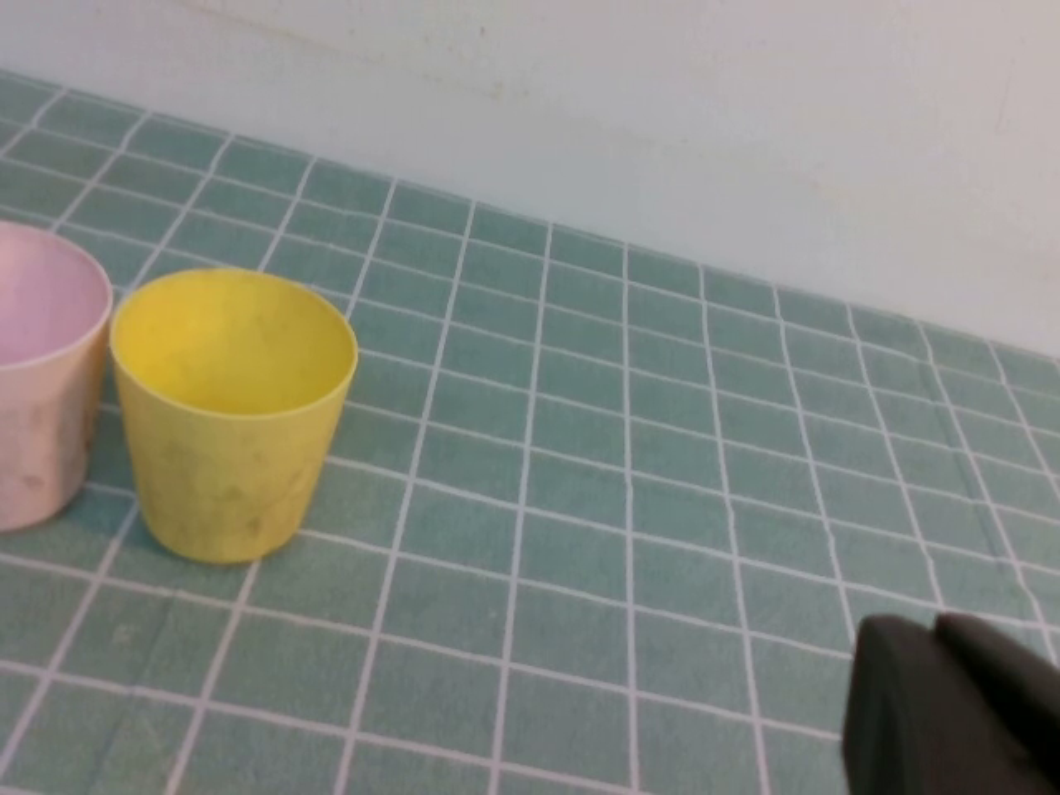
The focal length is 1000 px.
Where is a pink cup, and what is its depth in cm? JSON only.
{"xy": [42, 399], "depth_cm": 30.3}
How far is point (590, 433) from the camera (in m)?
0.45
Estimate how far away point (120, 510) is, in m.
0.35
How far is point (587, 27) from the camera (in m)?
0.50
